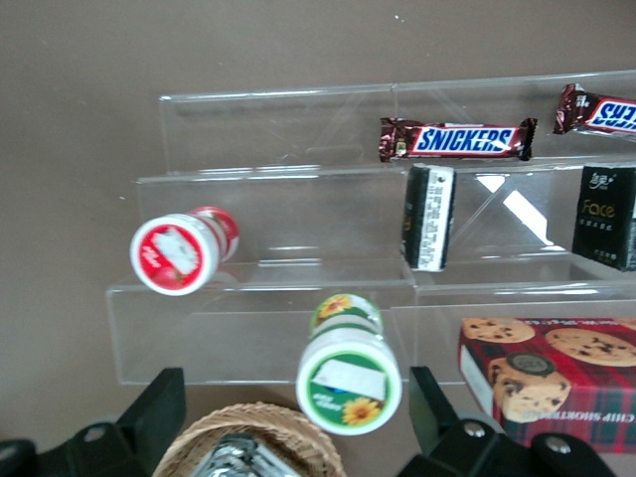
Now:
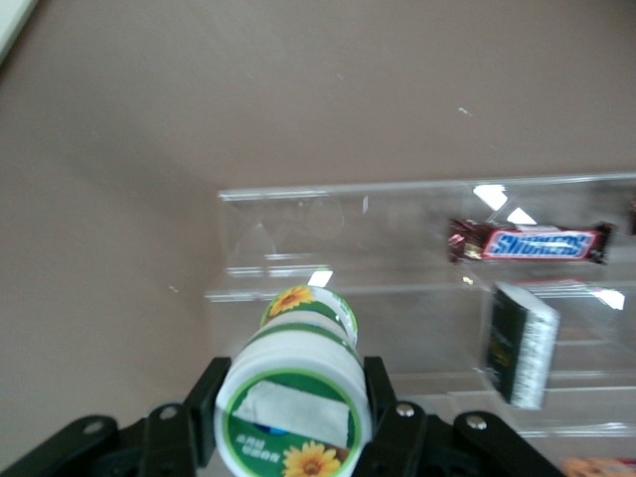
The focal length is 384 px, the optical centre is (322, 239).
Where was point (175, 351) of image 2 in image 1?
[122, 258]
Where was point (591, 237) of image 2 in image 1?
[515, 131]
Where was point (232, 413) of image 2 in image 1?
moved
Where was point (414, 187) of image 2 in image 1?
[351, 91]
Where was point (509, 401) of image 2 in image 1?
[416, 266]
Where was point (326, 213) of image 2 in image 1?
[265, 117]
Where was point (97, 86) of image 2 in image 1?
out of view
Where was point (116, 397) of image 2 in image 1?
[66, 305]
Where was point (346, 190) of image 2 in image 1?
[284, 94]
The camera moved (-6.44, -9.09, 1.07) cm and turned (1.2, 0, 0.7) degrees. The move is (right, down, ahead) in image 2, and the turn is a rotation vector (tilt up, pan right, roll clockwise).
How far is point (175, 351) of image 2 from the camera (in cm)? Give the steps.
Same point in image 1: (122, 258)
Lens distortion: small
Without the rotation = (122, 258) rotated by (-1.2, 0, -0.7) degrees = (122, 269)
Disparity in y = 269 - 351 = -82 px
Pixels from centre = 269 - 239 = 30 px
Depth = (focal length * move down - pixels from centre * move ahead) / disparity = (384 * (-9.09) - 30 * 1.07) / (-82) = (-3490.56 - 32.1) / (-82) = -3522.66 / (-82) = 43.0 cm
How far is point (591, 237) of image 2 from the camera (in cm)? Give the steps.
Same point in image 1: (515, 131)
Lens distortion: small
Without the rotation = (515, 131) rotated by (-1.2, 0, -0.7) degrees = (513, 137)
Disparity in y = 137 - 237 = -100 px
Pixels from centre = 137 - 239 = -102 px
Depth = (focal length * move down - pixels from centre * move ahead) / disparity = (384 * (-9.09) - (-102) * 1.07) / (-100) = (-3490.56 - (-109.14)) / (-100) = -3381.42 / (-100) = 33.8 cm
